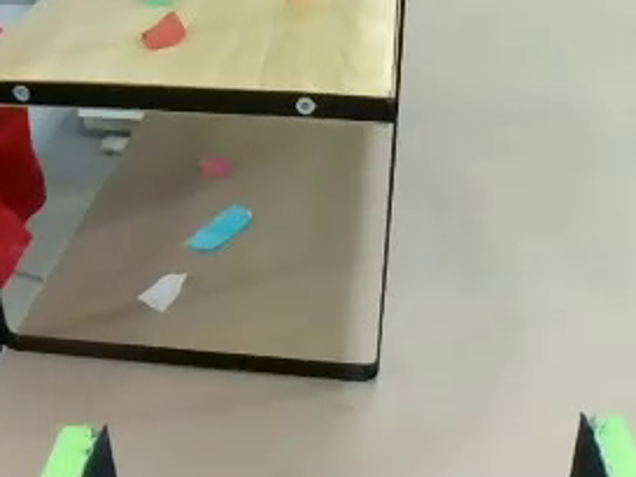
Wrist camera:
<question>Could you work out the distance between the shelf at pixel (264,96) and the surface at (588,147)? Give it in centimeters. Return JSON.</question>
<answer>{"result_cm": 38.5}</answer>
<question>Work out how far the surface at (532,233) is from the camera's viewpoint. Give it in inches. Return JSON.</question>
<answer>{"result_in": 21.7}</answer>
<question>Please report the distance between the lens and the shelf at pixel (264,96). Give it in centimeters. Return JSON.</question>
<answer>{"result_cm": 35.0}</answer>
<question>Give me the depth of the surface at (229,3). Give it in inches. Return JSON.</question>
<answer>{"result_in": 17.1}</answer>
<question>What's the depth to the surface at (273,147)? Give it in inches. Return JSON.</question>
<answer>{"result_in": 25.4}</answer>
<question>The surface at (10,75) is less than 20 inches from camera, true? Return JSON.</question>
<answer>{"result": true}</answer>
